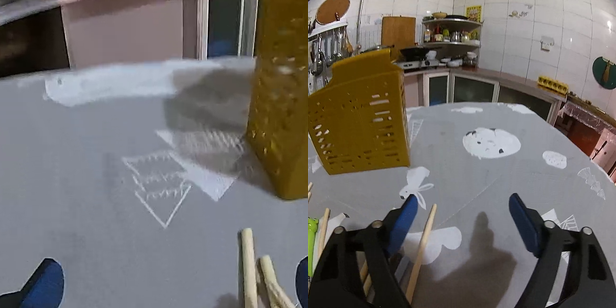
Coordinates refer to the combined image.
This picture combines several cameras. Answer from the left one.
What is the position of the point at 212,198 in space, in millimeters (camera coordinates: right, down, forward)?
(36, 27, 193)

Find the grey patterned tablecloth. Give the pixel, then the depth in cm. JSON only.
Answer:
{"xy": [72, 209], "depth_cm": 19.0}

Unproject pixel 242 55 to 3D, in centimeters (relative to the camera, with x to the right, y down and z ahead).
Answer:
(43.6, -50.0, 154.0)

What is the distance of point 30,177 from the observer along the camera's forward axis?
0.705 ft

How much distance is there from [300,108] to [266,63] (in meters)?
0.049

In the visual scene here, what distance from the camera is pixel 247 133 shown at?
0.243 metres

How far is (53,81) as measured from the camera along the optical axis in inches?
12.56

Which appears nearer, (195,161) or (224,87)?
(195,161)

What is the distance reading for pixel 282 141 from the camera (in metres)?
0.188

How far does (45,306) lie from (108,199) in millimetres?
105

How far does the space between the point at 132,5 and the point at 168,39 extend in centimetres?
25.1

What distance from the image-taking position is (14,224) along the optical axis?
0.599ft

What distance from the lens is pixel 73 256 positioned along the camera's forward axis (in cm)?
16.4

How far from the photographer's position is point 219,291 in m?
0.145

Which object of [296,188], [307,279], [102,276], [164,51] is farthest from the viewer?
[164,51]

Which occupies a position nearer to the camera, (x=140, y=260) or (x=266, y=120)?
(x=140, y=260)

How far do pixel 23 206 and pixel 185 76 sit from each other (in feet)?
0.637

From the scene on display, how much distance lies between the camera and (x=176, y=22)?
1.249 metres
